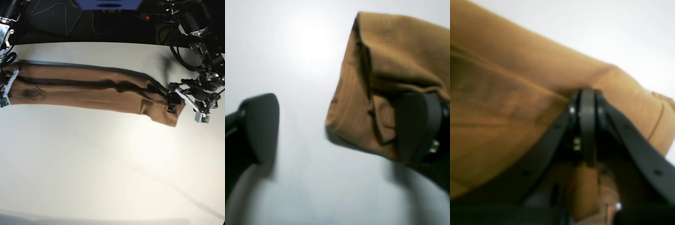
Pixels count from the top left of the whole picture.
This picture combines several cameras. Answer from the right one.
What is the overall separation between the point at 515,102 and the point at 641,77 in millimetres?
104

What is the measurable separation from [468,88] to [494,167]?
0.169 ft

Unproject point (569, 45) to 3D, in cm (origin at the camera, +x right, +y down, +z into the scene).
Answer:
(0.6, -4.8, 12.5)

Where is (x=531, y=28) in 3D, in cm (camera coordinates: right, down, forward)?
(-2.0, -5.7, 12.1)

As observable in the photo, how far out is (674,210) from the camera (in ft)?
0.11

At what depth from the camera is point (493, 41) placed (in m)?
0.11

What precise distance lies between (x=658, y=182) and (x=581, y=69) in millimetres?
91

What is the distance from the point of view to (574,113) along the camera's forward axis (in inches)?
3.77

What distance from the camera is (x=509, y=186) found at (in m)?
0.06

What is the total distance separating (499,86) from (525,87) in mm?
16

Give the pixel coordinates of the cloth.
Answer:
[468, 109]

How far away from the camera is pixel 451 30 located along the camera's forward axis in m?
0.11

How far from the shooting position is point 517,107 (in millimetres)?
119

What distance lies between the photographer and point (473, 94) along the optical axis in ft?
0.38

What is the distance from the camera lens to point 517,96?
11.8 cm
